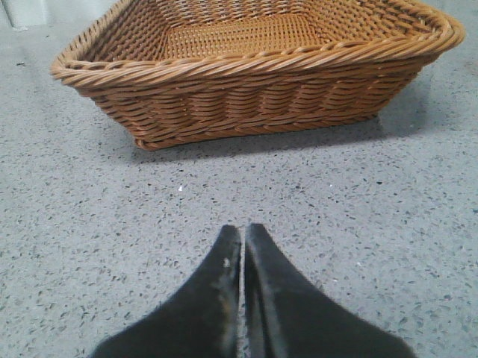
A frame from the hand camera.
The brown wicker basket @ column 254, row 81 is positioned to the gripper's right.
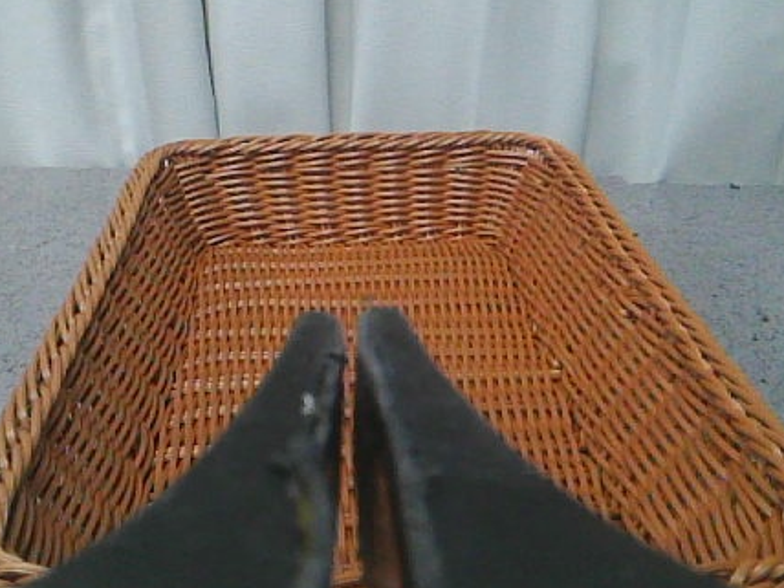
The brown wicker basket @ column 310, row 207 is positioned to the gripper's left.
